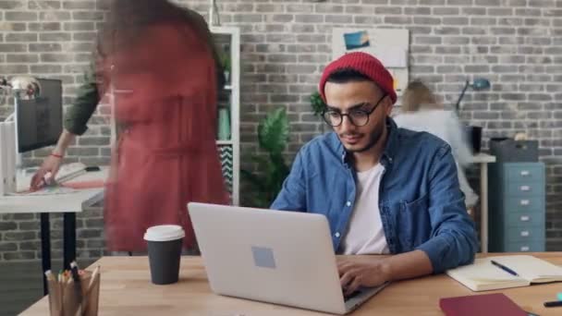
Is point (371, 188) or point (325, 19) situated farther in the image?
point (325, 19)

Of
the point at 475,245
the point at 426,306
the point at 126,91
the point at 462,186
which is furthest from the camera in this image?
the point at 462,186

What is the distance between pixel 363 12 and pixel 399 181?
290 cm

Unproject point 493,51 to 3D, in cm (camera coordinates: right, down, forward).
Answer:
(165, -83, 441)

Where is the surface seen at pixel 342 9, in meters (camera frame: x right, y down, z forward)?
(0.46, -1.12, 4.27)

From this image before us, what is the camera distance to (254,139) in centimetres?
427

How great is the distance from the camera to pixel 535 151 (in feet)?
13.3

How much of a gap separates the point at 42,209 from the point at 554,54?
12.9 ft

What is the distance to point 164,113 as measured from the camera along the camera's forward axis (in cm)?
215

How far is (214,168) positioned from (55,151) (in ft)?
2.85

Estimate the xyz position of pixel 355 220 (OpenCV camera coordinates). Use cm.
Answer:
(22, 18, 167)

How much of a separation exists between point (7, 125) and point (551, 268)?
232cm

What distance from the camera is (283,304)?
117cm

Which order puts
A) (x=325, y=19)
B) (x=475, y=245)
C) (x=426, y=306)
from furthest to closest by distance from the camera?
(x=325, y=19) → (x=475, y=245) → (x=426, y=306)

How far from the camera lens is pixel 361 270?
1257 mm

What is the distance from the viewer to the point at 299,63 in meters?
4.27

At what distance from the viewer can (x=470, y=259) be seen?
1437mm

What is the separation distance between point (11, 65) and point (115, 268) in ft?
10.3

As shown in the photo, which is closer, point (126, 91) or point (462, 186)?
point (126, 91)

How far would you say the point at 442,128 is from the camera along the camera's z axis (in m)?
3.49

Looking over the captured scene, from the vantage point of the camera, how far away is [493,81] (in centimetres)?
443

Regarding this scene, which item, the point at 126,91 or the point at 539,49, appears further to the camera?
the point at 539,49

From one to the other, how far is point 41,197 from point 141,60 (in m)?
0.87
